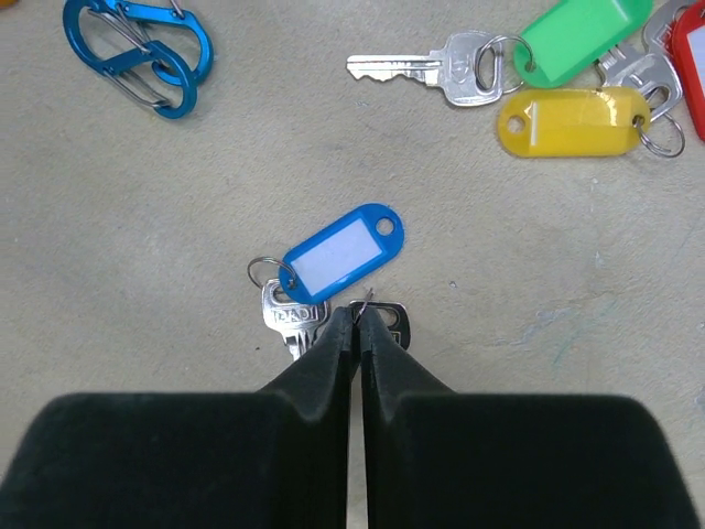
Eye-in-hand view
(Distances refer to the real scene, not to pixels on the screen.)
What's the distance between point (116, 289) and point (452, 34)? A rough figure will do.
about 0.15 m
the depth at point (575, 238)? A rough figure will do.
about 0.15 m
depth of point (452, 34) relative to point (188, 450), how much more
A rough figure will do.
about 0.11 m
Judge whether point (116, 289) lies more than 0.2 m away from the camera.
no
Pick the farther one: point (444, 412) or point (98, 294).
point (98, 294)
In this image, is point (516, 194) over 0.2 m away from the camera?
no
